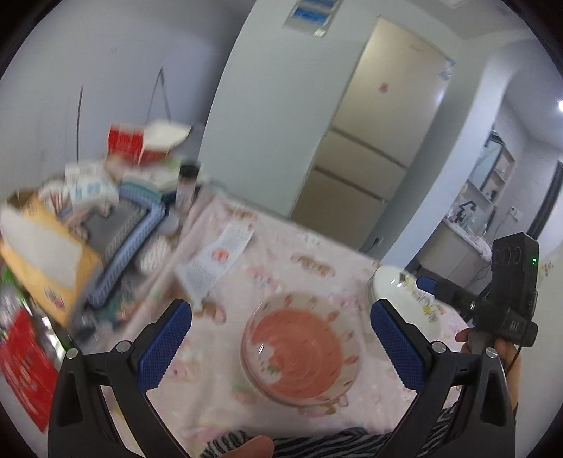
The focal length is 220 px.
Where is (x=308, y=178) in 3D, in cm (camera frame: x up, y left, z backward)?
(33.8, -15.4, -120.7)

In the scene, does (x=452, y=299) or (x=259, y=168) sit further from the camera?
(x=259, y=168)

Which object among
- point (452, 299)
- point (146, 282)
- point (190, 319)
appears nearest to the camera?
point (190, 319)

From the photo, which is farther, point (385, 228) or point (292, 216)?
point (385, 228)

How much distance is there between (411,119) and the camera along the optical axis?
90.0 cm

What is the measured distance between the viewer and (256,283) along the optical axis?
338 mm

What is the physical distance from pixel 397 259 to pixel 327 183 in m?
0.83

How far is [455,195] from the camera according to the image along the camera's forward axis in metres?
1.11

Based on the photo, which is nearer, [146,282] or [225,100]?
[146,282]

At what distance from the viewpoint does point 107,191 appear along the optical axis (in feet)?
0.78

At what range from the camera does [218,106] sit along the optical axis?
148.3 centimetres

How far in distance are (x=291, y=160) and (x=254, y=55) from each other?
943 mm

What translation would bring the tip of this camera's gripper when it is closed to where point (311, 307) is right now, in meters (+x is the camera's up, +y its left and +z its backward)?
(-0.044, -0.034, -0.101)

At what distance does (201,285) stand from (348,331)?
20.5 centimetres

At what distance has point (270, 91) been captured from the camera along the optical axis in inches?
54.19

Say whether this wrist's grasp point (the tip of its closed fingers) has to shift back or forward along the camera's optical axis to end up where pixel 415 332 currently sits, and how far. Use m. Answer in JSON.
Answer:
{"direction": "back", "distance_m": 0.057}

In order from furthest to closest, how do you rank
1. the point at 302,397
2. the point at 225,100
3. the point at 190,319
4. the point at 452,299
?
the point at 225,100 → the point at 302,397 → the point at 452,299 → the point at 190,319

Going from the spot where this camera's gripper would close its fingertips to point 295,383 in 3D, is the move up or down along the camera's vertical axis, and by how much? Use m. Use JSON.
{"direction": "down", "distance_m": 0.122}

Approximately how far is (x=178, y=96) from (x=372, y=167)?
296.5cm

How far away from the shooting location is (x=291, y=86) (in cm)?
133.8

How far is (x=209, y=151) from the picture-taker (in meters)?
1.71

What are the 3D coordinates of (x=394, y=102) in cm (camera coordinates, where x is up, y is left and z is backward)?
(72.2, -60.3, -87.5)

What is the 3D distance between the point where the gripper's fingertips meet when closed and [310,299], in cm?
10.8

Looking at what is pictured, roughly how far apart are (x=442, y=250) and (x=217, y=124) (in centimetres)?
208.6

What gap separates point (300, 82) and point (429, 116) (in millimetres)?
953

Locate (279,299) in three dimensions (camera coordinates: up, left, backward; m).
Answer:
(-0.064, 0.003, -0.214)

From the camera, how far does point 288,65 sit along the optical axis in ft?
4.07
